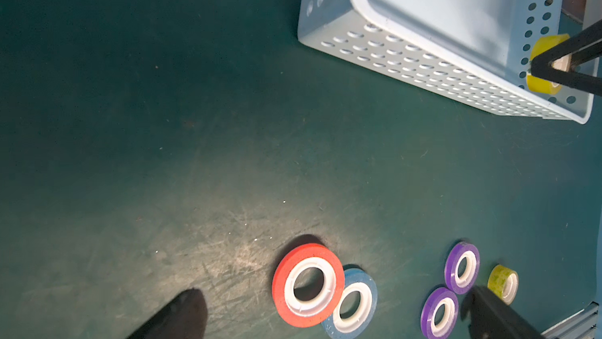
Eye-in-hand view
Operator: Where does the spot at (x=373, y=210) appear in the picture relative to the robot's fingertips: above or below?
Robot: Above.
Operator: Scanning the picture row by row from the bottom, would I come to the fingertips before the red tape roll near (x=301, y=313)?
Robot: No.
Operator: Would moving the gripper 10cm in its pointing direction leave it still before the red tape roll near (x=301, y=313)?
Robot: No.
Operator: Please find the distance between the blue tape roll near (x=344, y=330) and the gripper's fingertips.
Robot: 16.4cm.
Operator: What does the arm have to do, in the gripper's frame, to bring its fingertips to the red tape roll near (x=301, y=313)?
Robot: Left by 2.7cm, then down by 11.1cm, then forward by 5.7cm.
